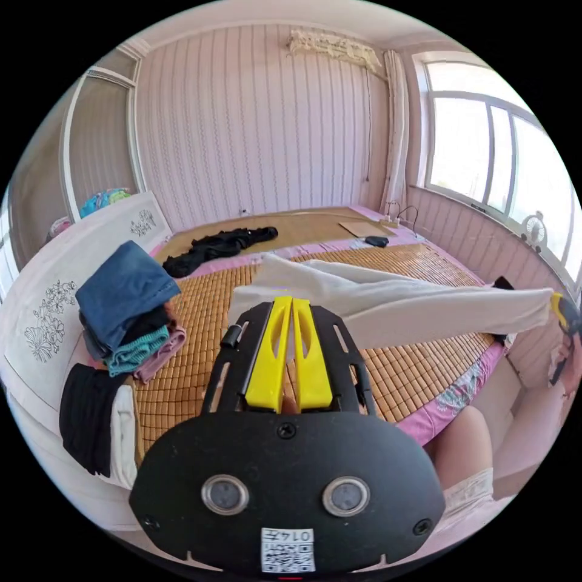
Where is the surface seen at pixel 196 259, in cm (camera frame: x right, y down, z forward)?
(-53.0, -20.5, 83.5)

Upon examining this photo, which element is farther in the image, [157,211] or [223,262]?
[157,211]

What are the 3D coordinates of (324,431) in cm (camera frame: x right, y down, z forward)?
(1.0, 4.4, 4.6)

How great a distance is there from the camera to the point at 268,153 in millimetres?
1251

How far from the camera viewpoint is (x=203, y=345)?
18.34 inches

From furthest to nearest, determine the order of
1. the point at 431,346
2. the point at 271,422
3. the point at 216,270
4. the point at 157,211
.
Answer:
1. the point at 157,211
2. the point at 216,270
3. the point at 431,346
4. the point at 271,422

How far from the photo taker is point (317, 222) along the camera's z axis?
4.145ft

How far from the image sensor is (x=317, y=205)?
1673 millimetres

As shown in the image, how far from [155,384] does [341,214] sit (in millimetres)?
1706

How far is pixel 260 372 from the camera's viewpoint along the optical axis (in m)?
0.071

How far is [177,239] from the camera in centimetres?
127.6

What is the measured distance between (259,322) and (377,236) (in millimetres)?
1194

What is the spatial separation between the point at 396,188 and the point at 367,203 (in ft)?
1.343

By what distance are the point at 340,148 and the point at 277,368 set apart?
80.90 inches

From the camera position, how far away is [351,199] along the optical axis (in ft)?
5.571

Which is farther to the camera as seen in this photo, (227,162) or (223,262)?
(227,162)

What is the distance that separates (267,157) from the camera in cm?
128.0

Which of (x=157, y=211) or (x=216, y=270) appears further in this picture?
(x=157, y=211)

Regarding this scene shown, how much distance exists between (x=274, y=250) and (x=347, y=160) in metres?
1.453

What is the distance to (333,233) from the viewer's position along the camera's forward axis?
1082 mm

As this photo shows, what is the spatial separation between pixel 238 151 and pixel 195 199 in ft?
2.013

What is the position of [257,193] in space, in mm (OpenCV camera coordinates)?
(-350, -1012, 1475)

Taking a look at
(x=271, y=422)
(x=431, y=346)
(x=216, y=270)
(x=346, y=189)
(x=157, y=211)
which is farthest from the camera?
(x=346, y=189)
